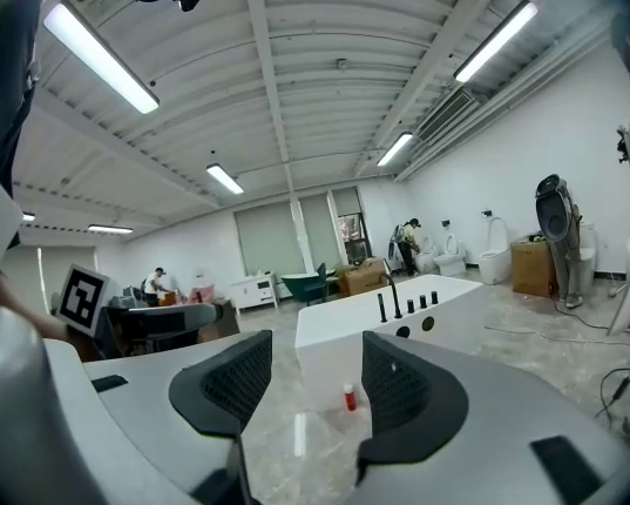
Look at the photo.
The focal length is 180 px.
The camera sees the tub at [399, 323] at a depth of 3.4 feet.
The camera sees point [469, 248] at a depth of 10.0 feet.
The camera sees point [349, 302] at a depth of 5.5 feet.
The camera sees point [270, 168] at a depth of 10.9 feet.
